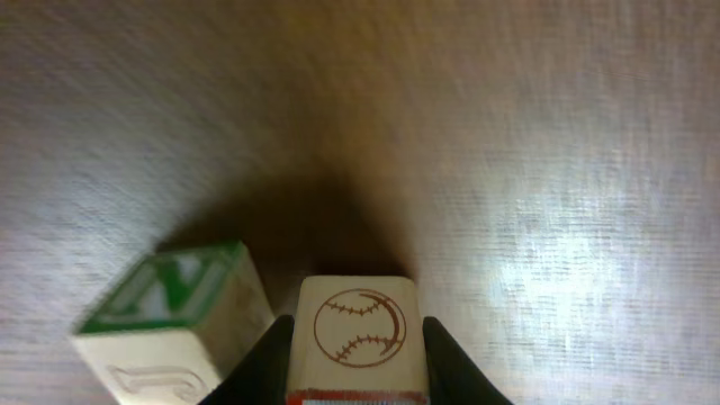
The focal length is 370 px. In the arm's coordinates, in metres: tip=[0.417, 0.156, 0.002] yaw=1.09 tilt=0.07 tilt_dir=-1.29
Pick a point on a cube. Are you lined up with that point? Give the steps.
Cube: pixel (165, 335)
Going straight down, the gripper lands at: (358, 307)
Gap right in the image ≈ -0.037 m
Gap up in the image ≈ 0.018 m (measured parallel to the ground, though from here the point appears below the landing spot)
Image right, in the arm's axes = (cos(yaw), sin(yaw)) = (cos(1.09), sin(1.09)) = (0.462, 0.887)
Image up, in the arm's axes = (-sin(yaw), cos(yaw)) = (-0.887, 0.462)
Move = gap right · image right + gap up · image up = -0.037 · (0.462, 0.887) + 0.018 · (-0.887, 0.462) = (-0.033, -0.025) m
Goal = tip + move = (0.417, 0.156) + (-0.033, -0.025) = (0.384, 0.131) m
Distance to move = √((-0.033)² + (-0.025)²) = 0.041 m
Lined up (within 0.02 m)? 0.041 ≥ 0.02, so no
